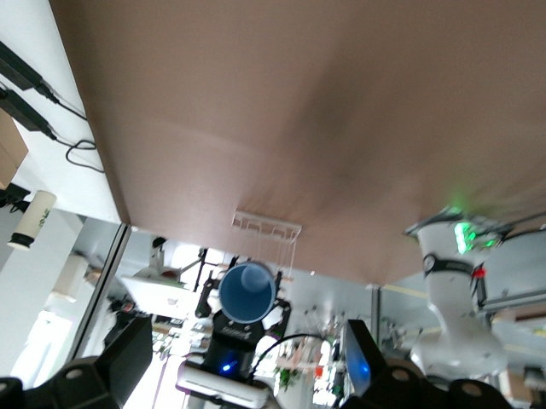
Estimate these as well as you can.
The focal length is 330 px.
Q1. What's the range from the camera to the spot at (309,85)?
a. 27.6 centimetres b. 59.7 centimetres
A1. b

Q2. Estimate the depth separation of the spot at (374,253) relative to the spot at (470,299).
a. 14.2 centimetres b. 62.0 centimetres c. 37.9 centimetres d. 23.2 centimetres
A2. c

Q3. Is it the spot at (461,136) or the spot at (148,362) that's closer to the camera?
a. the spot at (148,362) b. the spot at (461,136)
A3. a

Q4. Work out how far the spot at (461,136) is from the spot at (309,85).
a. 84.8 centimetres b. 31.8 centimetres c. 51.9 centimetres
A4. b

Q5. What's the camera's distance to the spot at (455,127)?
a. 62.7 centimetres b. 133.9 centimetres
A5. a

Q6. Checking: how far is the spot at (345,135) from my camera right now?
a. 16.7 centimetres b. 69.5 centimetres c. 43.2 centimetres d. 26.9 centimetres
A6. b

